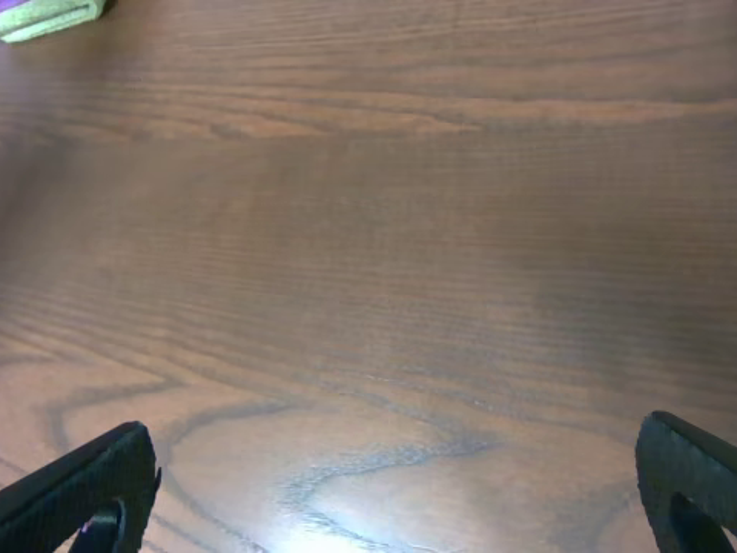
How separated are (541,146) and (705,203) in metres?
0.089

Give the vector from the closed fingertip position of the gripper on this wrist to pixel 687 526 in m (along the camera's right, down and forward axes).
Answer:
(0.050, 0.007, -0.015)

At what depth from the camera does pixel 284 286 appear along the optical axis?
31.2 cm

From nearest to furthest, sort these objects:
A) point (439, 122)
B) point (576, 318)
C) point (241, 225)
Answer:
point (576, 318) → point (439, 122) → point (241, 225)

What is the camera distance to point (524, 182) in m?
0.280

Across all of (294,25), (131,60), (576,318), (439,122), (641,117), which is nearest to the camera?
(576,318)

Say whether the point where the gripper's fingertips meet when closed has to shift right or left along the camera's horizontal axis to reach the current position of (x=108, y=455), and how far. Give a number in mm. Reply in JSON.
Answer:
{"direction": "left", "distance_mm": 46}

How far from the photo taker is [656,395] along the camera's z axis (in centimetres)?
22.4

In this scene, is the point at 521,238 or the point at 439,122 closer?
the point at 521,238

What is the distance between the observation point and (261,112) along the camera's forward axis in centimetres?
36.9

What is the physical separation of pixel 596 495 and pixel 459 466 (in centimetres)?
6.2

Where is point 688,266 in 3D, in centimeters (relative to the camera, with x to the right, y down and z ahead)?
(15.6, -0.5, 23.6)

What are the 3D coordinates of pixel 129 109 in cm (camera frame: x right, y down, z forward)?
(-20.1, -14.1, 42.3)

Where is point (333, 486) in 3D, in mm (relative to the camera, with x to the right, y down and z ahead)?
(-18, 110, 261)

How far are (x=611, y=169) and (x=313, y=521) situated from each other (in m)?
0.245

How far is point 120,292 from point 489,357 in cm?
26.0

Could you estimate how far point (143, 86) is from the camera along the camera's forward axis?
0.427m

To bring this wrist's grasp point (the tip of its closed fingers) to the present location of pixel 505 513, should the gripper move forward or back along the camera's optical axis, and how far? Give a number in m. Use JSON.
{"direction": "forward", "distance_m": 0.134}

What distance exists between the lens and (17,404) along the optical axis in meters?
0.355

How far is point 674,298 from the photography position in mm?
234

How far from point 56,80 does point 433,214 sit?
1.345ft

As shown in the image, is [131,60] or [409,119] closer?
[409,119]

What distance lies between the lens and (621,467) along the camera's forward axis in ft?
0.719

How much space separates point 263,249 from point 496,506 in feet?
0.666

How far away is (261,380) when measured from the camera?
296mm

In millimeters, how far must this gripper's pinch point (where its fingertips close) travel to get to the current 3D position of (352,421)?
180

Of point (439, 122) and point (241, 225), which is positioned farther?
point (241, 225)
